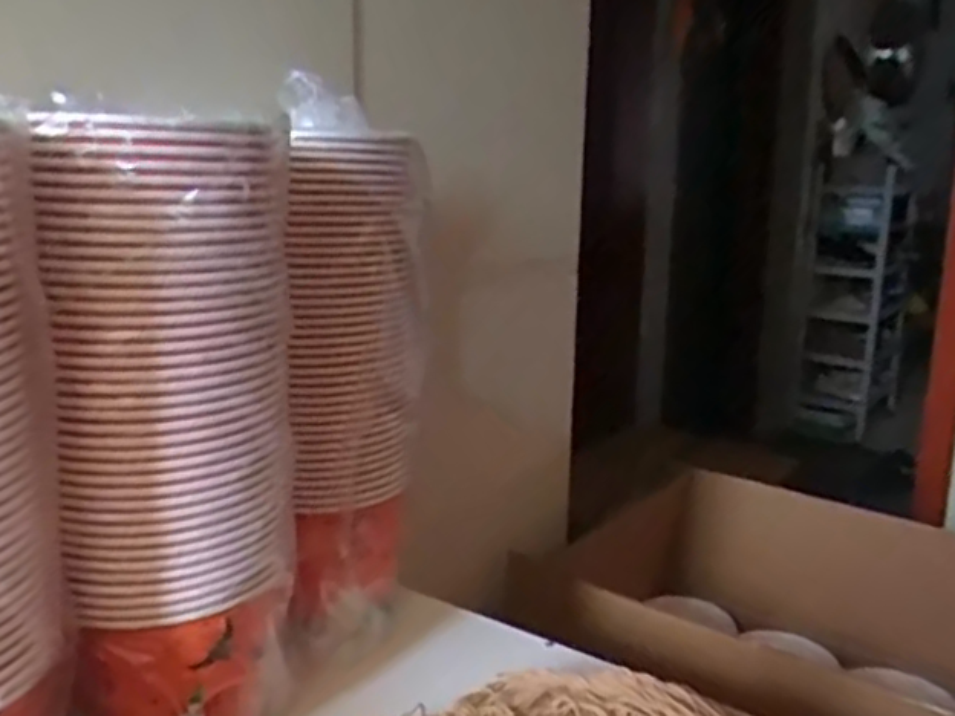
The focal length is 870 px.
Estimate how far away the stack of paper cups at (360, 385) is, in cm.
69.1
